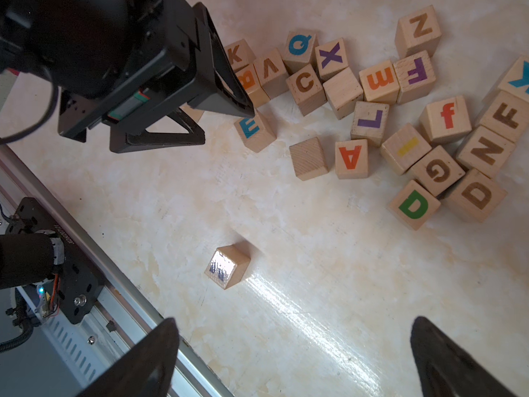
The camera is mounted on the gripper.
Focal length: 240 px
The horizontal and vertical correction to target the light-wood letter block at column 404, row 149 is 9.7cm right and 3.0cm up.
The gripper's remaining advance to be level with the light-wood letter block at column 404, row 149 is 14.2cm.
